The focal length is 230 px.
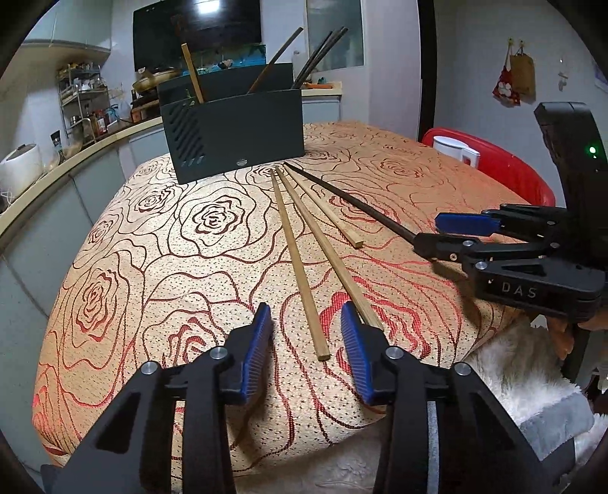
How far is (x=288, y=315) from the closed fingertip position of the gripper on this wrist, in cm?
0.9

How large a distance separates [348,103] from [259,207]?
107.0 cm

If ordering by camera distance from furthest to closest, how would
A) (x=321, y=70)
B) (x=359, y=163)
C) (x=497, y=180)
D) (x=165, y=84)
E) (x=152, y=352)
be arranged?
1. (x=321, y=70)
2. (x=497, y=180)
3. (x=359, y=163)
4. (x=165, y=84)
5. (x=152, y=352)

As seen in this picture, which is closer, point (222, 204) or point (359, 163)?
point (222, 204)

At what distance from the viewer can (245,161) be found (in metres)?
0.332

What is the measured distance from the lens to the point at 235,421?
0.276 ft

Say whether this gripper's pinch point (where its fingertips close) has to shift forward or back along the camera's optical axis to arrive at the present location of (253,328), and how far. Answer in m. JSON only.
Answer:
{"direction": "back", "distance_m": 0.034}

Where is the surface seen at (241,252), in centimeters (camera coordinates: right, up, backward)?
(-4.9, 0.0, -17.9)

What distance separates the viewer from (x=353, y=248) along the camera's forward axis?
0.582 ft

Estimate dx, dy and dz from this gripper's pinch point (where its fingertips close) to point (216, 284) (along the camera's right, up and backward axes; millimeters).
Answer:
(-60, 13, -24)

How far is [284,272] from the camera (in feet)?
0.528

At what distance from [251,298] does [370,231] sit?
11.2 centimetres

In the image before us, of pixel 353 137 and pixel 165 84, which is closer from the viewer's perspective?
pixel 165 84

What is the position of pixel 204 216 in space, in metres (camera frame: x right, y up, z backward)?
(-0.104, 0.038, -0.230)

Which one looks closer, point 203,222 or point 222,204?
point 203,222

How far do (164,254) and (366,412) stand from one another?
194 mm

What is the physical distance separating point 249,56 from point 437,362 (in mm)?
1796

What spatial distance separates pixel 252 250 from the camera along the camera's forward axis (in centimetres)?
18.0

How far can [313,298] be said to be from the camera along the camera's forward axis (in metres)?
0.142

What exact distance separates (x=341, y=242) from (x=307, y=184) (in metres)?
0.117

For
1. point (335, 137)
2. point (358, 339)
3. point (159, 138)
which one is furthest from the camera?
point (159, 138)

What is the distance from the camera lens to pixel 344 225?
19.6 centimetres

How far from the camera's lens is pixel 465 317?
116 mm

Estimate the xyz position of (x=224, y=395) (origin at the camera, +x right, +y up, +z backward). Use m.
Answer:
(-0.025, -0.045, -0.061)

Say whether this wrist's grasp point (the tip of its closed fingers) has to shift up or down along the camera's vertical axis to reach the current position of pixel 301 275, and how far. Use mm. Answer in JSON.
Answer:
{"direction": "up", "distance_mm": 19}

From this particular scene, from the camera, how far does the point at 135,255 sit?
0.604 feet

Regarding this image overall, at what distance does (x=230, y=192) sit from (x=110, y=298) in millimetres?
185
